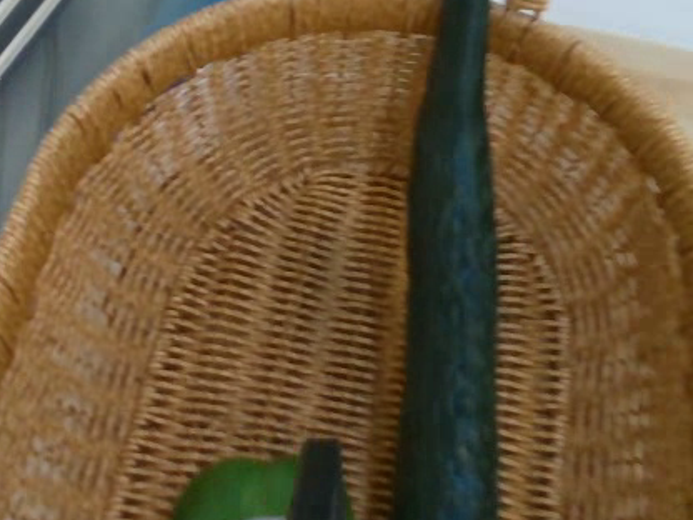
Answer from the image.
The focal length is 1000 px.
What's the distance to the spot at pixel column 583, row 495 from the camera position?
Maybe 38.9 cm.
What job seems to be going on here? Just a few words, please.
Picking or placing vegetables
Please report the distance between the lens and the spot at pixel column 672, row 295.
About 38.4 cm from the camera.
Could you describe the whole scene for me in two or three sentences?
The view looks down into a tan woven basket with a thick rounded rim. A long dark green cucumber lies along its right side and sticks up past the far rim, while a rounded bright green object, possibly a pepper, is partly visible at the bottom next to a dark finger-like part. Some grey, blue and pale surfaces show beyond the basket.
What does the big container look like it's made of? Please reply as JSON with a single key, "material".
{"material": "woven wicker"}
